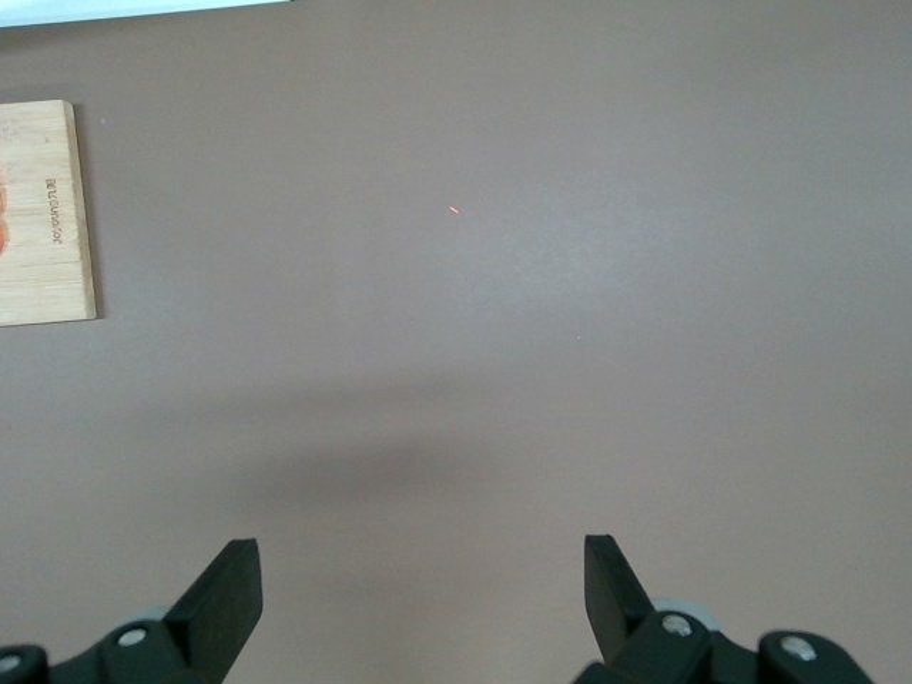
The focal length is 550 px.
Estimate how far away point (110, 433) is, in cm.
62.7
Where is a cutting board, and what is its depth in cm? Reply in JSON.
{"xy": [46, 267], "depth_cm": 60.2}
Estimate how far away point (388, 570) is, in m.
0.628
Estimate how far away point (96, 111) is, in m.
0.607
